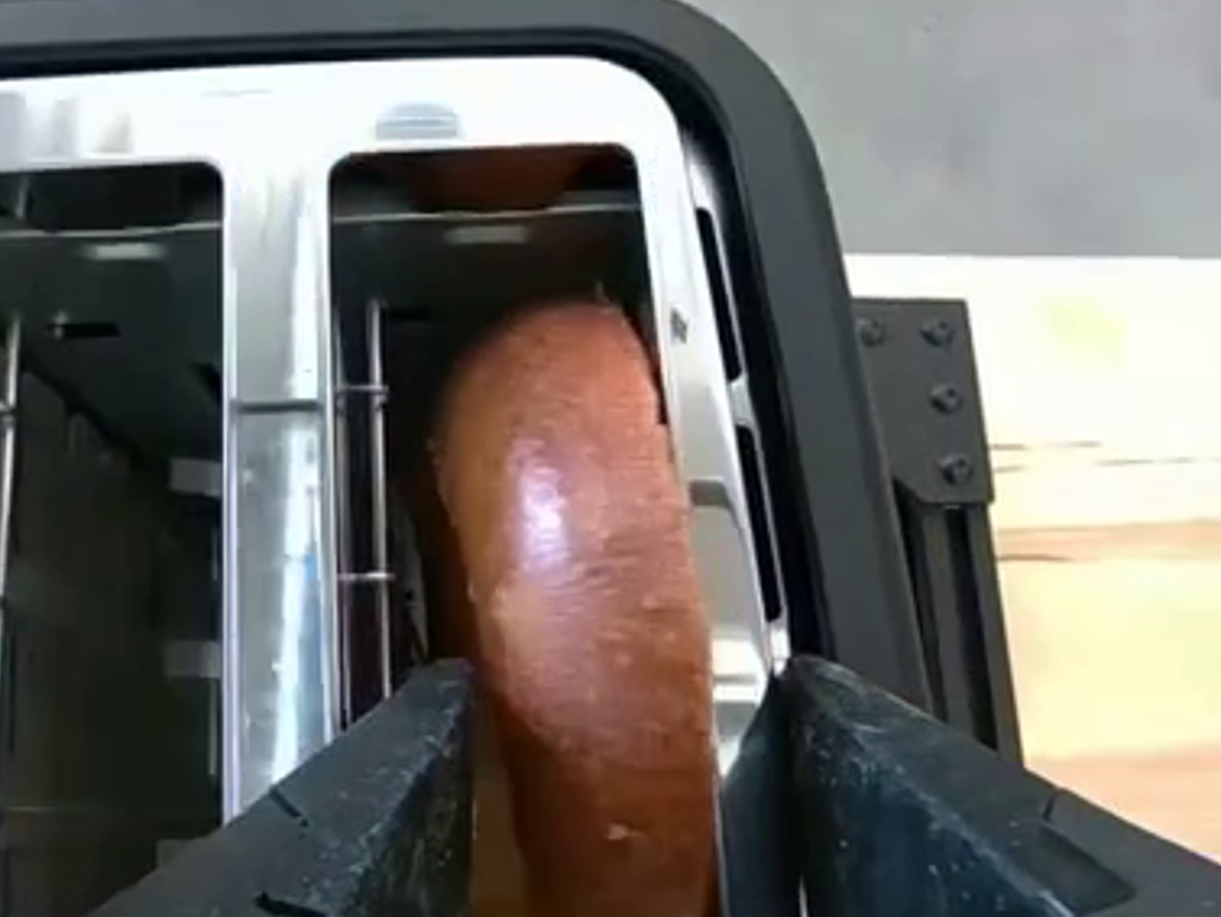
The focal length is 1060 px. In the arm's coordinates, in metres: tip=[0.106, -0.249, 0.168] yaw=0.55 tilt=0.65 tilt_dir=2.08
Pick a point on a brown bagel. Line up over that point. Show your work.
Brown bagel: at (574, 720)
Where the gripper would land: (655, 719)
Gap right in the image ≈ -0.009 m
Gap up in the image ≈ -0.001 m
Image right, in the arm's axes = (cos(yaw), sin(yaw)) = (cos(0.55), sin(0.55)) = (0.853, 0.523)
Image up, in the arm's axes = (-sin(yaw), cos(yaw)) = (-0.523, 0.853)
Move = gap right × image right + gap up × image up = -0.009 × (0.853, 0.523) + (-0.001) × (-0.523, 0.853) = (-0.007, -0.006) m
New position = tip + move = (0.106, -0.249) + (-0.007, -0.006) = (0.099, -0.255) m
Length of the move = √((-0.007)² + (-0.006)²) = 0.009 m
Lined up before moving (within 0.02 m)? 0.009 < 0.02, so yes
